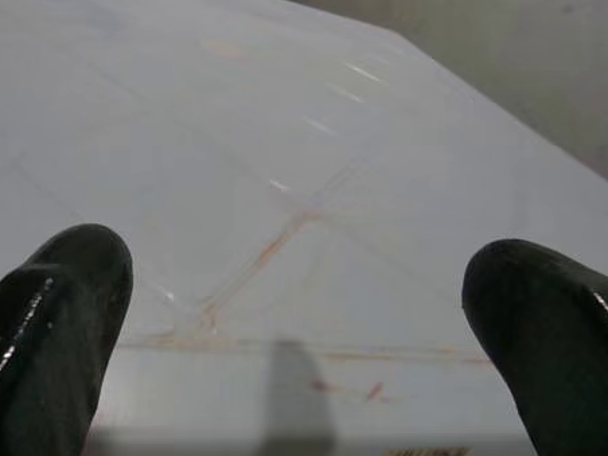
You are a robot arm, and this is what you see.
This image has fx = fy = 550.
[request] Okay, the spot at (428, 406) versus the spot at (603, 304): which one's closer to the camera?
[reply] The spot at (603, 304).
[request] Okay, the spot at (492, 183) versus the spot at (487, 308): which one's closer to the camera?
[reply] The spot at (487, 308).
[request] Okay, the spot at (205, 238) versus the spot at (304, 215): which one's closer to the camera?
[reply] The spot at (205, 238).
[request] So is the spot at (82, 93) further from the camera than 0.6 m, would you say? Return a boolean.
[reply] False
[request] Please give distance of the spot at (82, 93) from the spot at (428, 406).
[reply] 0.216 m.
